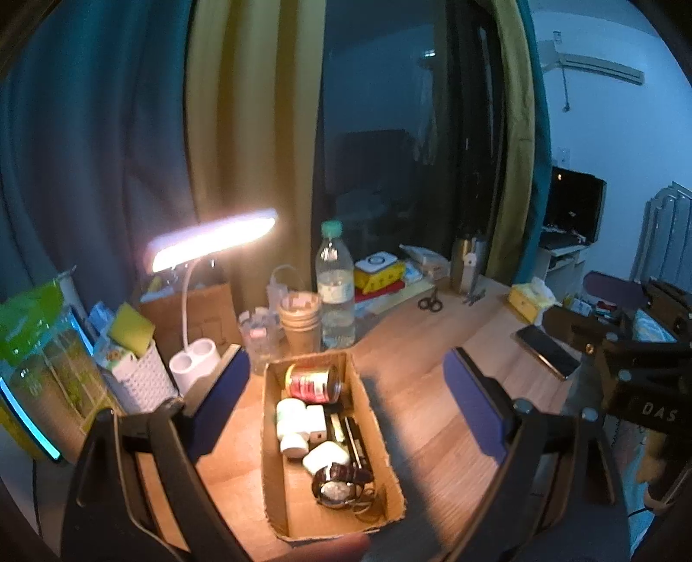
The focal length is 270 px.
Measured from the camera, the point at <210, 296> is 37 cm away.
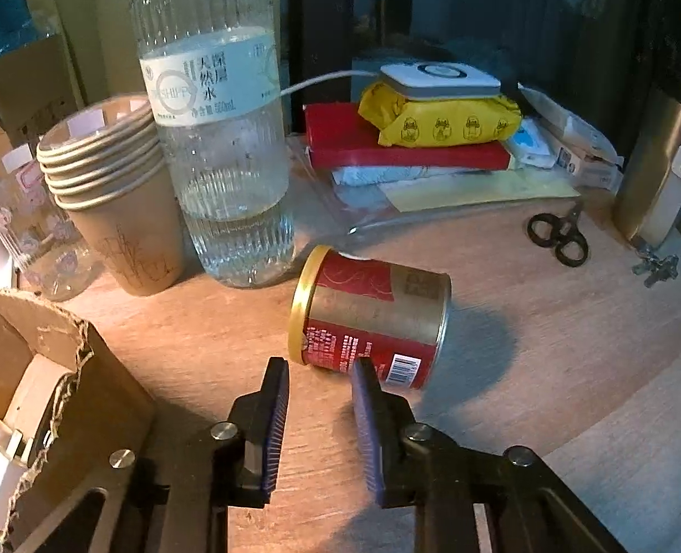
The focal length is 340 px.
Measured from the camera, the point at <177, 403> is 15 cm away.
